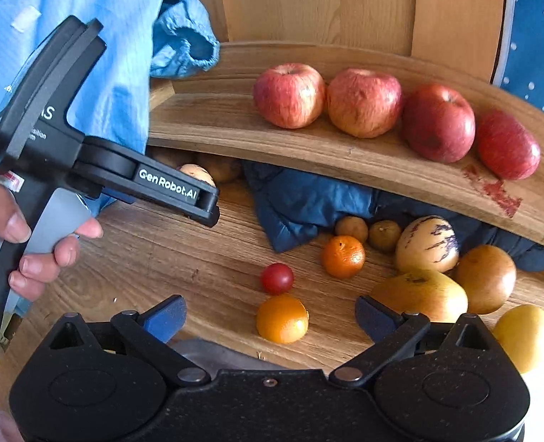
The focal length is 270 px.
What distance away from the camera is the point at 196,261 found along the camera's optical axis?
227mm

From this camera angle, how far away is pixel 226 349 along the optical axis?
168 mm

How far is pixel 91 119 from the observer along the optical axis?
21.2 centimetres

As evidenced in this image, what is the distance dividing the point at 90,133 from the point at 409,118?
30.2cm

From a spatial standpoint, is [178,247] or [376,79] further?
[178,247]

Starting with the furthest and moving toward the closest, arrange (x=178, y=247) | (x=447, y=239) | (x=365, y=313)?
(x=178, y=247), (x=447, y=239), (x=365, y=313)

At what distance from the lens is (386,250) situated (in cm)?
21.1

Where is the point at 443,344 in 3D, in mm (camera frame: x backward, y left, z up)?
(-63, -53, -37)

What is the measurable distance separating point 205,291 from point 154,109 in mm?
245

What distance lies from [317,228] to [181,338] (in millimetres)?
146

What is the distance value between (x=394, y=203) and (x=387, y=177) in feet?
0.091

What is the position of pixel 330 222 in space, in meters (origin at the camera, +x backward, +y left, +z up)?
(-0.220, -0.049, -0.001)

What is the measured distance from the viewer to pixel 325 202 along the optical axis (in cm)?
21.2

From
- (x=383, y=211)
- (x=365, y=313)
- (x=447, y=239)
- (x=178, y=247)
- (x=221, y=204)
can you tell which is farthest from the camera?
(x=221, y=204)

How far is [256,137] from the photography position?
231 mm

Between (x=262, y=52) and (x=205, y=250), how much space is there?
8.47 inches

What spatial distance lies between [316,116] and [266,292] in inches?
6.16

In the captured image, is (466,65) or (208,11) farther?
(208,11)

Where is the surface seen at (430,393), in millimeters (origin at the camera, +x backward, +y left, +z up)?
(-42, -35, -38)

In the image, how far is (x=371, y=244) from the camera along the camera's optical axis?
0.219 metres

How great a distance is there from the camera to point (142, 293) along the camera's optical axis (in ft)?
0.682

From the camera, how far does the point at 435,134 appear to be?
17.0 cm

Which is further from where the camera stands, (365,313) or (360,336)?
(360,336)
